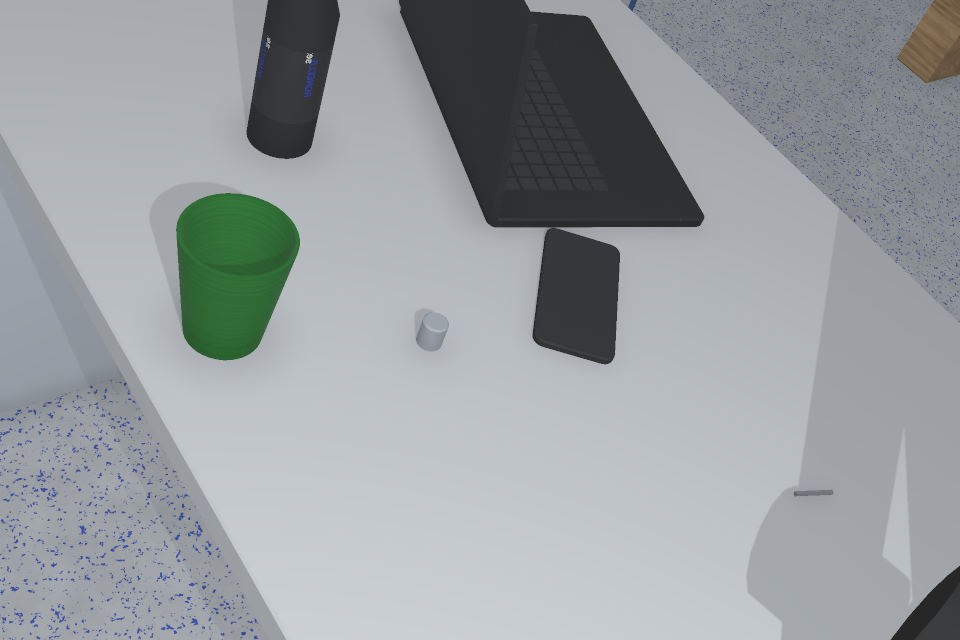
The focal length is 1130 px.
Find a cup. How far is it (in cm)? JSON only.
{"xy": [234, 248], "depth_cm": 84.7}
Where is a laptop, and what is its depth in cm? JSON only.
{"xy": [563, 123], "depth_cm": 115.1}
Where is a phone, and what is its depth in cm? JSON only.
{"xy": [577, 296], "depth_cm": 98.8}
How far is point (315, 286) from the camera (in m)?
0.921
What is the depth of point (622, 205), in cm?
108.8
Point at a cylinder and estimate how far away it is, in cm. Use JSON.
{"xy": [432, 331], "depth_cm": 88.9}
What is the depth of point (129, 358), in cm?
82.3
